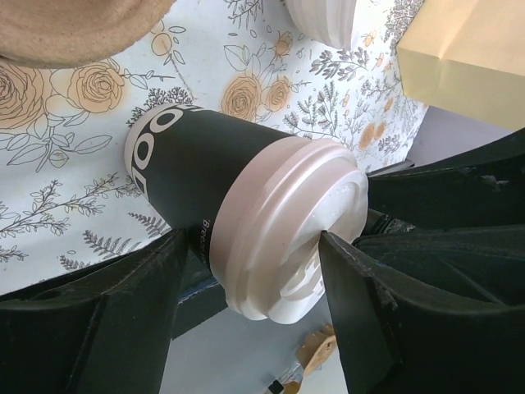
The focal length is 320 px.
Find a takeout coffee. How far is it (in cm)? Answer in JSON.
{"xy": [254, 190], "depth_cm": 11.8}
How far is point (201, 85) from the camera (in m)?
0.208
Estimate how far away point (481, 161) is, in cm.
15.4
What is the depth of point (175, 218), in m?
0.150
